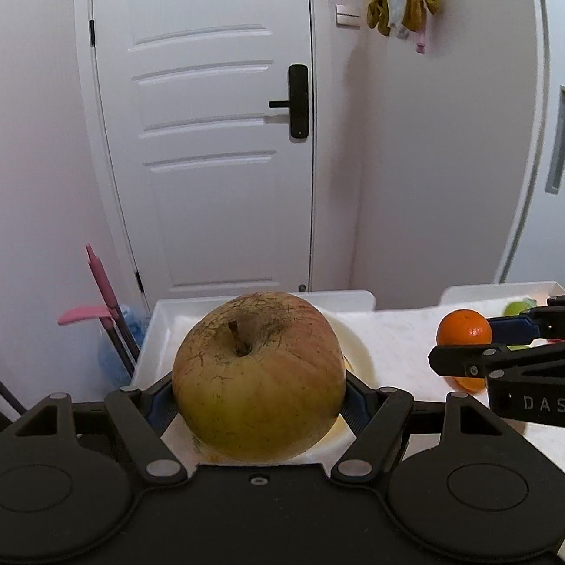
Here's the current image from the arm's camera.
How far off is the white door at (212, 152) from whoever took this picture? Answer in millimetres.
1065 mm
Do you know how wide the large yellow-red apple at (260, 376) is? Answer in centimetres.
6.4 cm
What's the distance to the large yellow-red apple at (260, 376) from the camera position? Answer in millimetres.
101 mm
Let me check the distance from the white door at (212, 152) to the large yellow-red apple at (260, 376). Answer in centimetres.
112.6 cm
